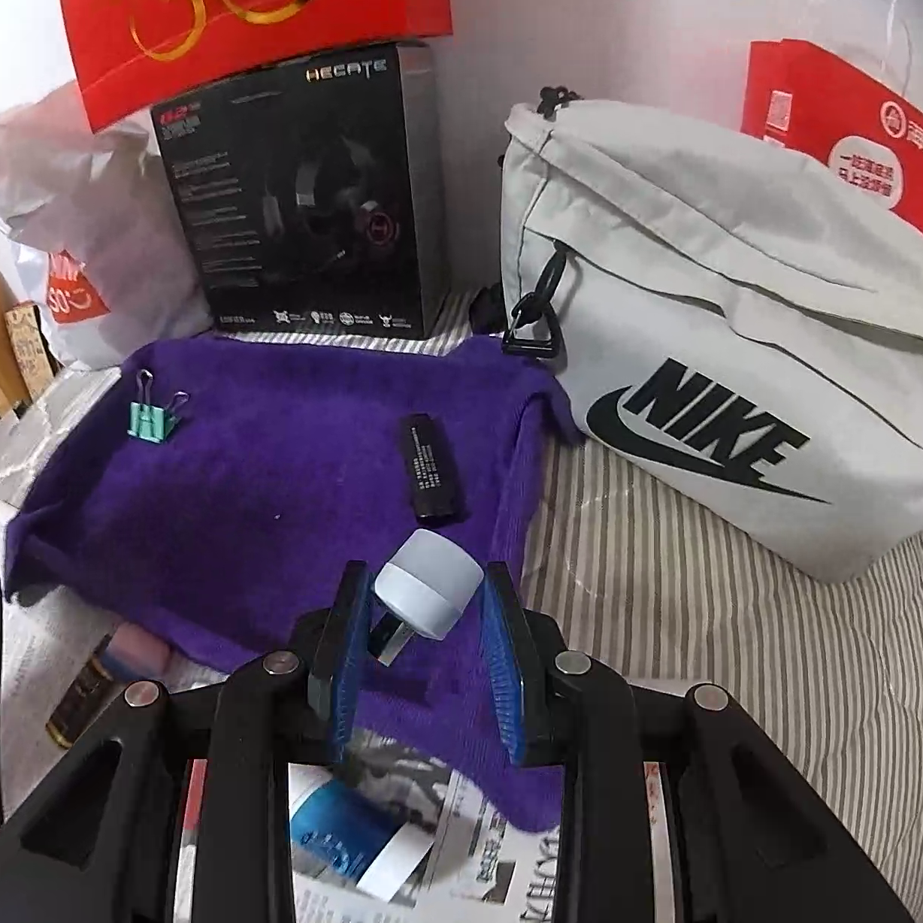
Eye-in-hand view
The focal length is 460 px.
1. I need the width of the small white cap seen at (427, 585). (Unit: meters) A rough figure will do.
About 0.02 m across.
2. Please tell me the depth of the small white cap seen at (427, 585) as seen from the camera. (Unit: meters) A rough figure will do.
Maybe 0.11 m.
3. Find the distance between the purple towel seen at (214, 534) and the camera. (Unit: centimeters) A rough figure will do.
Roughly 25 cm.
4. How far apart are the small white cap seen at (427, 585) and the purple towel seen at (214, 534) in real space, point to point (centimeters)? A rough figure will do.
Roughly 19 cm.
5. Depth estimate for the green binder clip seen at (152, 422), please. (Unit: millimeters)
The camera is 306 mm from the green binder clip seen at (152, 422).
